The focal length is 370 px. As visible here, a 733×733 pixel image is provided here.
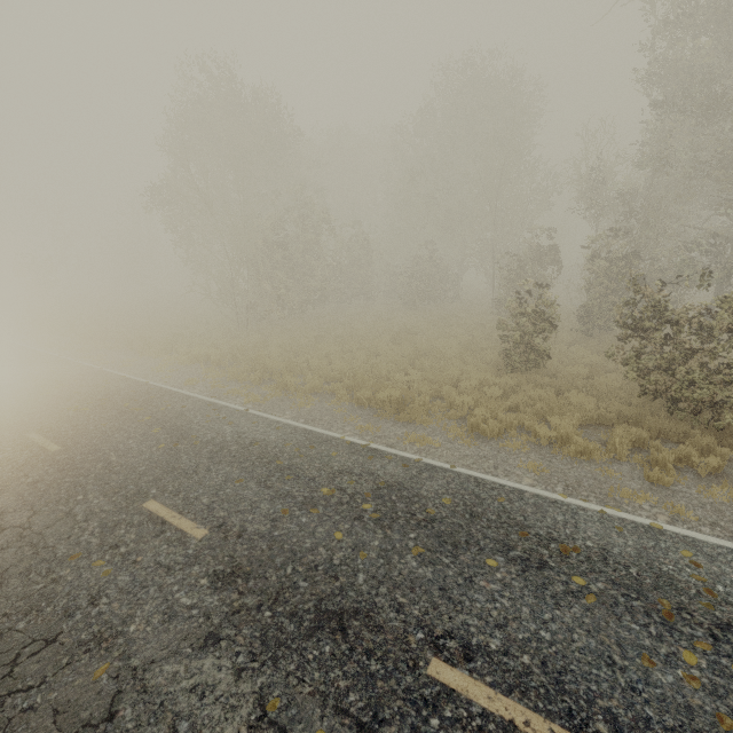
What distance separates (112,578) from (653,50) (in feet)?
77.8

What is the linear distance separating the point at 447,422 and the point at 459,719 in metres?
6.46

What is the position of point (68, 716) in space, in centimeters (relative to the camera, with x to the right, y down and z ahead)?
(-269, 315, 330)

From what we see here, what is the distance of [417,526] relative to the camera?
5449 mm

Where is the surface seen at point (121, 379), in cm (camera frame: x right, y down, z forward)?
(-840, 45, 1259)

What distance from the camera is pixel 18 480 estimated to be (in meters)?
6.80

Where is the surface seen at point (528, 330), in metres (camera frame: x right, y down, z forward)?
(4.76, -1.06, 10.76)

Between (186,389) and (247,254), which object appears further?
(247,254)

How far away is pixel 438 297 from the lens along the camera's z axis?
85.4 feet

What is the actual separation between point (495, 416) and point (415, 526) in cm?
463

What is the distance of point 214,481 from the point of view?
21.7 feet

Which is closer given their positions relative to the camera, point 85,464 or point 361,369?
point 85,464

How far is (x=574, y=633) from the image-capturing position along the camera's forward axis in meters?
3.86

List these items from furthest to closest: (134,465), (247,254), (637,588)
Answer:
(247,254) > (134,465) > (637,588)

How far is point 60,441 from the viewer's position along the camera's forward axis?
820 cm

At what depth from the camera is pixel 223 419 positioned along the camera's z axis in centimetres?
925

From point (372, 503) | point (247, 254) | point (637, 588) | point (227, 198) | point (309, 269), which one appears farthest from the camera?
point (227, 198)

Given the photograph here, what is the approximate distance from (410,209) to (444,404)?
978 inches

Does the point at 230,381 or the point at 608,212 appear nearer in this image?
the point at 230,381

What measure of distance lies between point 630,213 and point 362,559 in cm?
1950

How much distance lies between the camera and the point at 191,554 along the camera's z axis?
197 inches

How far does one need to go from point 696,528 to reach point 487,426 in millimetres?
3757

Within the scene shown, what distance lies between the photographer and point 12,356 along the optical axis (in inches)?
621
